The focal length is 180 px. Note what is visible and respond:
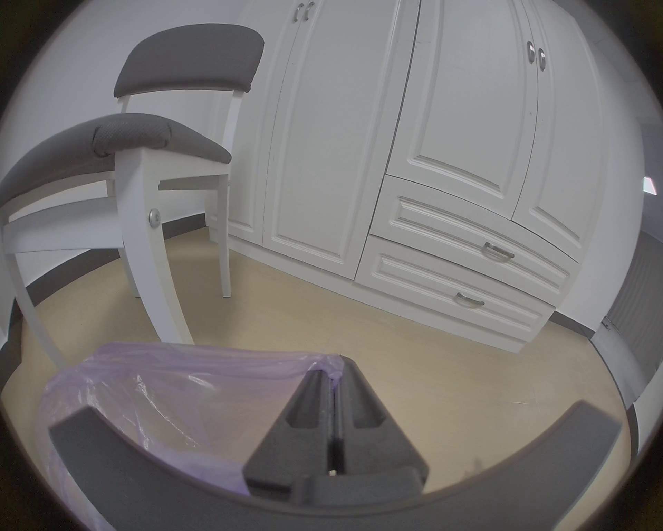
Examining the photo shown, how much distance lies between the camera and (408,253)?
0.526 m

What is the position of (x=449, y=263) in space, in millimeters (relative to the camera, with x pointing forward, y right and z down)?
(489, 359, -10)

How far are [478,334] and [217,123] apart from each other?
1372 millimetres

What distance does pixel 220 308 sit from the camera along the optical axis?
1.617ft

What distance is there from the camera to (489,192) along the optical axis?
0.374 metres

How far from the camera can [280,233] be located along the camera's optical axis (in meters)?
0.665

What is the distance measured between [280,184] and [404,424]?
773 millimetres

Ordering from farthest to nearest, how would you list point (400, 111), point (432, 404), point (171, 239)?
point (171, 239), point (400, 111), point (432, 404)

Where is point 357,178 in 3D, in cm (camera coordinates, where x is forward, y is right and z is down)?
(49.3, 7.5, -25.9)

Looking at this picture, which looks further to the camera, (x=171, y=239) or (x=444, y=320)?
(x=171, y=239)

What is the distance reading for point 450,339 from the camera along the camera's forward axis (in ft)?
1.828

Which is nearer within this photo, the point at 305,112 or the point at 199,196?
the point at 305,112

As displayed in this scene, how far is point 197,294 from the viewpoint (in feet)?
1.679

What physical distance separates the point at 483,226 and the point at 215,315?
2.687 ft

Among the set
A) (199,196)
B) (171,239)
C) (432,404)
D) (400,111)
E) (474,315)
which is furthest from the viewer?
(199,196)

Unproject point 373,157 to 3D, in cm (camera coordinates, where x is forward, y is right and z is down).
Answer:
(45.4, 11.9, -30.8)

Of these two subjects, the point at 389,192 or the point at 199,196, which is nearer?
the point at 389,192

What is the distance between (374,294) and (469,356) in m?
0.416

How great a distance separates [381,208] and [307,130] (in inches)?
13.35

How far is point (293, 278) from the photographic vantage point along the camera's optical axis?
28.52 inches

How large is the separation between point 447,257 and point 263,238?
2.197 feet

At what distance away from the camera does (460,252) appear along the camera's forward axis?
0.459m

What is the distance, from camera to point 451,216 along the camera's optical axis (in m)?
0.436
